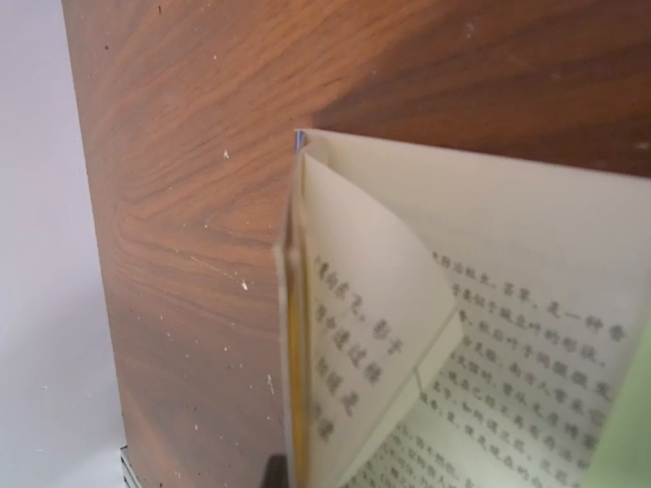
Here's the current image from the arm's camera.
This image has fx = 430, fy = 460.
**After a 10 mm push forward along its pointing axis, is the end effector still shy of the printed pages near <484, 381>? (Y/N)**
Y.

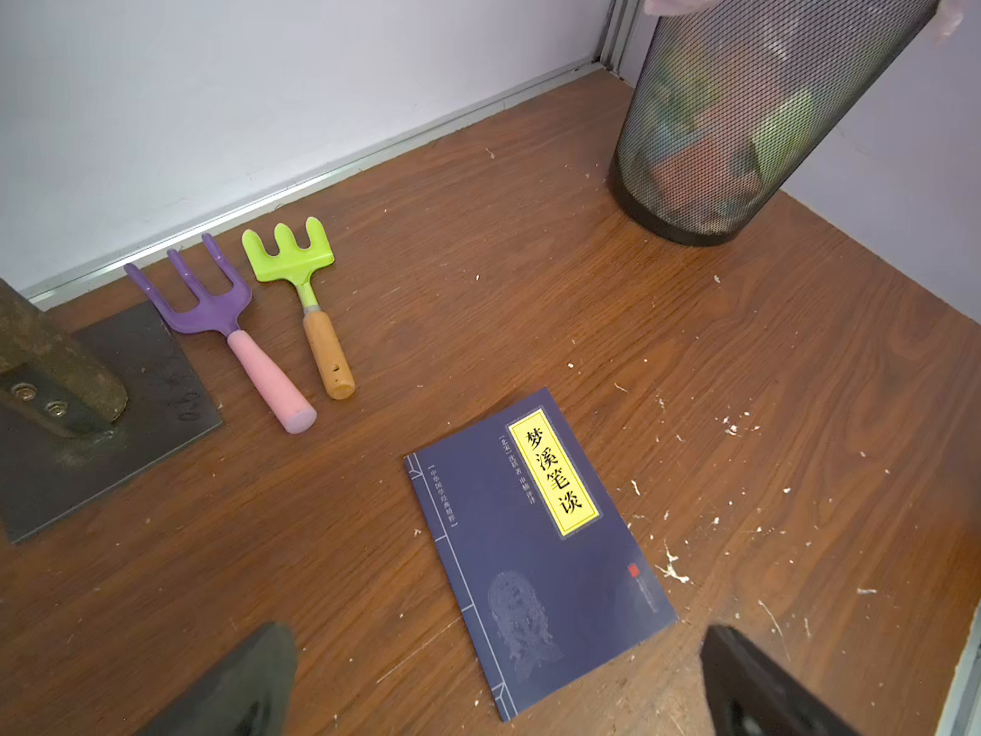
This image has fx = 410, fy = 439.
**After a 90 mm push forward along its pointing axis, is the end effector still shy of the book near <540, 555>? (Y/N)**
Y.

